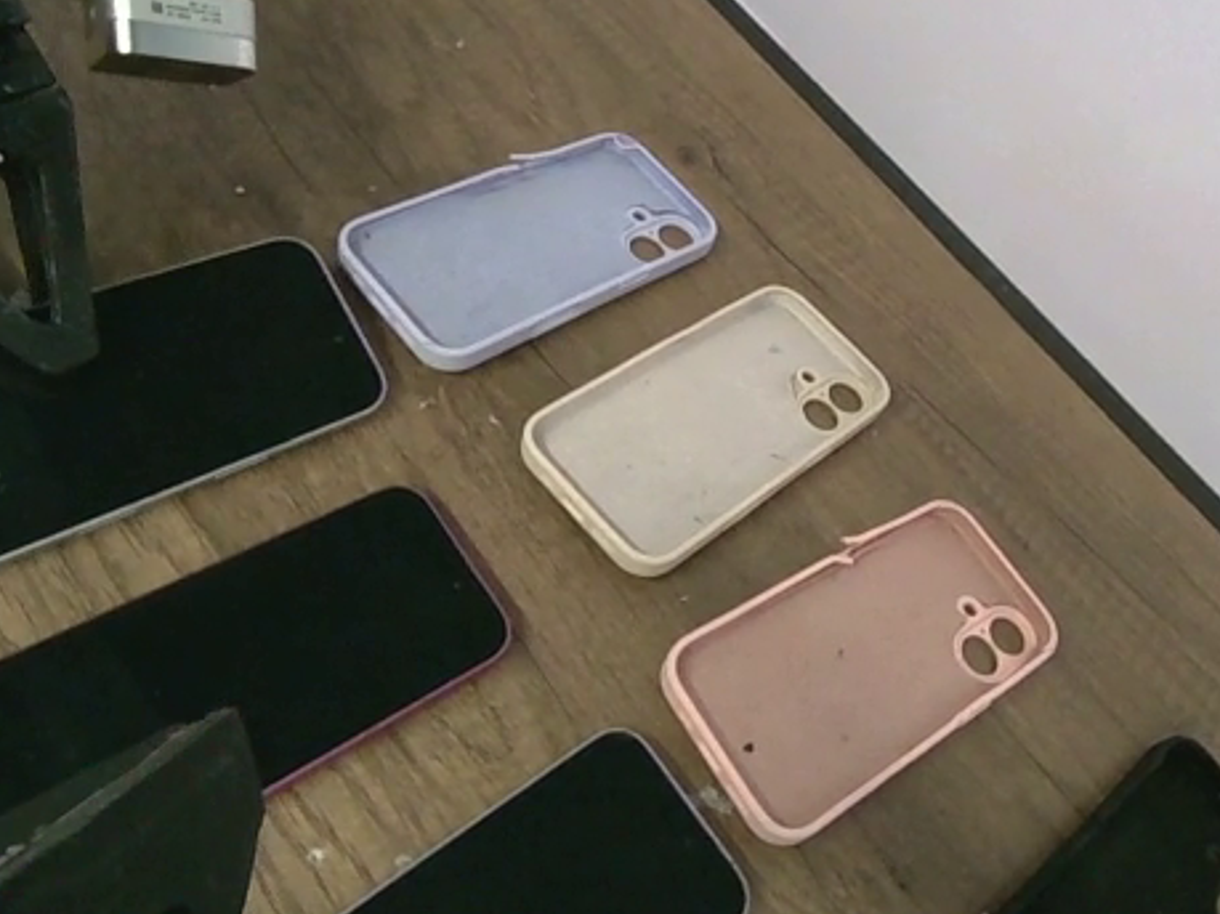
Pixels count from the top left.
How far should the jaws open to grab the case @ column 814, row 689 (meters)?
roughly 0.075 m
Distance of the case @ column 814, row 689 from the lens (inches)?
That's 14.3 in.
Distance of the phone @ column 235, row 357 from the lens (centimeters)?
Estimated at 35.6 cm.
